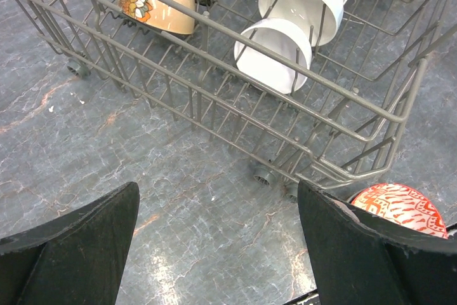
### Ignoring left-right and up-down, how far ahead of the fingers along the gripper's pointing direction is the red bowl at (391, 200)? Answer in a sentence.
To be level with the red bowl at (391, 200), the gripper must still advance 0.086 meters.

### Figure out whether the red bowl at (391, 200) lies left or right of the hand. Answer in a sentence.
Compared with the jaws, the red bowl at (391, 200) is off to the right.

